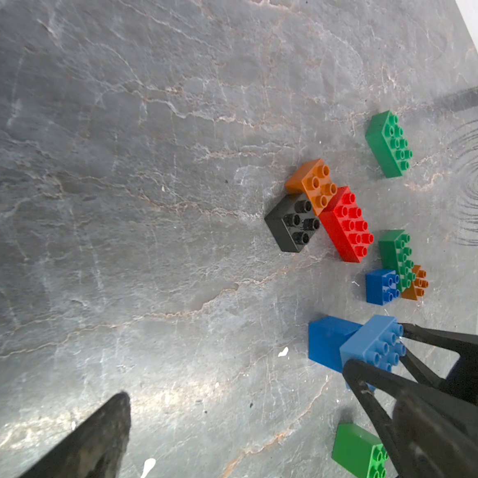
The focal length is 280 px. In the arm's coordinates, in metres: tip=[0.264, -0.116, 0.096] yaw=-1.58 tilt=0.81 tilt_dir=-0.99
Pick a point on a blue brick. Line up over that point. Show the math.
Blue brick: pixel (383, 279)
Going straight down, the gripper lands at: (160, 333)
Error right in the image ~ 0.237 m
Error up in the image ~ 0.007 m
Image right, in the arm's axes = (cos(yaw), sin(yaw)) = (cos(-1.58), sin(-1.58)) = (-0.009, -1.000)
Image up, in the arm's axes = (-sin(yaw), cos(yaw)) = (1.000, -0.009)
Move = error right * image right + error up * image up = 0.237 * (-0.009, -1.000) + 0.007 * (1.000, -0.009) = (0.005, -0.237) m
New position = tip + move = (0.264, -0.116) + (0.005, -0.237) = (0.269, -0.353) m
Distance to move = sqrt(0.005**2 + (-0.237)**2) = 0.237 m
Lined up before the move (within 0.02 m)? 0.237 >= 0.02, so no
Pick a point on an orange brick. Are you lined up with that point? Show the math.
Orange brick: pixel (310, 181)
Going straight down, the gripper lands at: (160, 333)
Error right in the image ~ 0.107 m
Error up in the image ~ 0.091 m
Image right, in the arm's axes = (cos(yaw), sin(yaw)) = (cos(-1.58), sin(-1.58)) = (-0.009, -1.000)
Image up, in the arm's axes = (-sin(yaw), cos(yaw)) = (1.000, -0.009)
Move = error right * image right + error up * image up = 0.107 * (-0.009, -1.000) + 0.091 * (1.000, -0.009) = (0.090, -0.108) m
New position = tip + move = (0.264, -0.116) + (0.090, -0.108) = (0.354, -0.224) m
Distance to move = sqrt(0.090**2 + (-0.108)**2) = 0.141 m
Lined up (within 0.02 m)? 0.141 >= 0.02, so no
